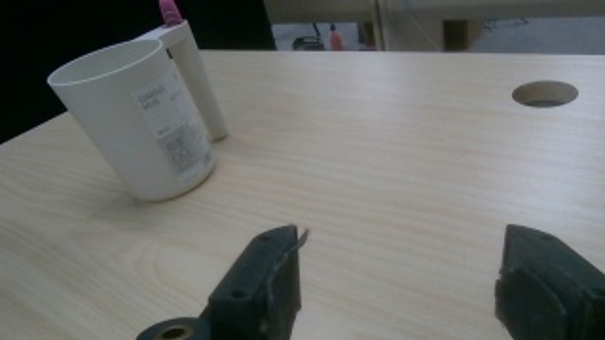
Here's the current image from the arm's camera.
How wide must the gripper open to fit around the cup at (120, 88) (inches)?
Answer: around 2.8 inches
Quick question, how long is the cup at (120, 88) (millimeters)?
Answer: around 116 millimeters
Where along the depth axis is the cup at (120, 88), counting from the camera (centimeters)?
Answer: around 25.5 centimeters
